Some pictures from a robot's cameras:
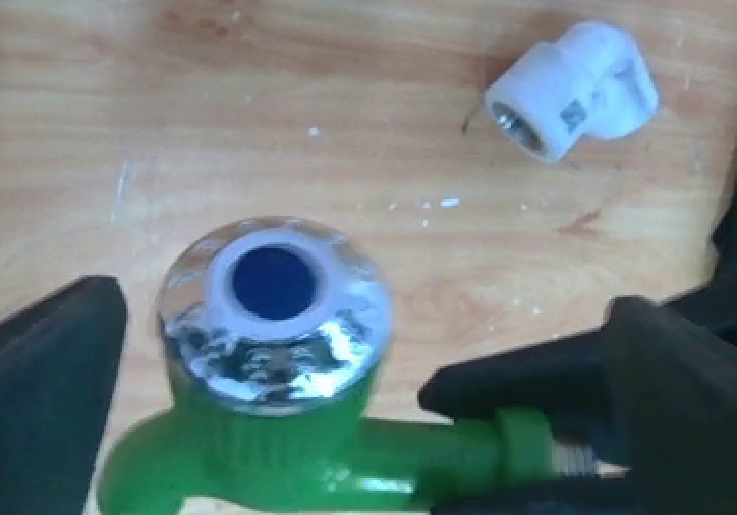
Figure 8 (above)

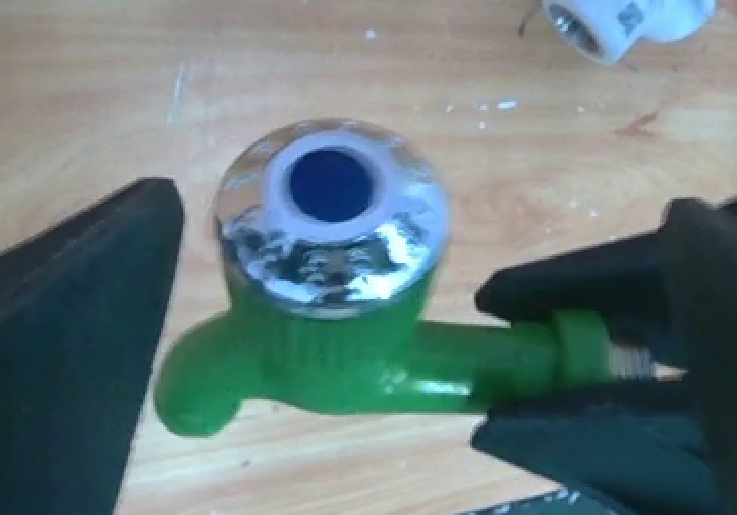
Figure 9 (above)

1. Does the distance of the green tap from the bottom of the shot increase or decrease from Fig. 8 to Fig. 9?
increase
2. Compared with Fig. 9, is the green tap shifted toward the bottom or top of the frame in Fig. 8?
bottom
